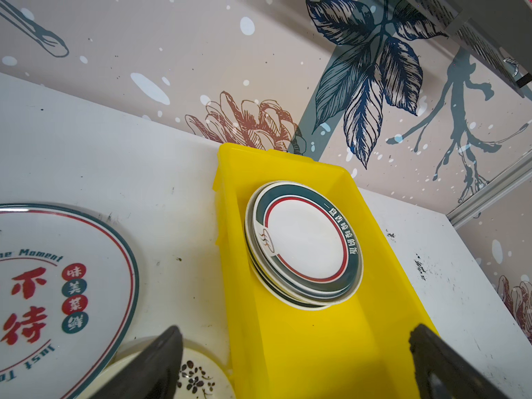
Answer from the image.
Q: If this photo were cut into a left photo and a right photo, which one, right or left, would the lettered plate at (36,287) mostly fit into?
A: left
Q: Sweeping your eyes across from the left edge, would the lettered plate at (36,287) be seen after or before the midpoint?
A: before
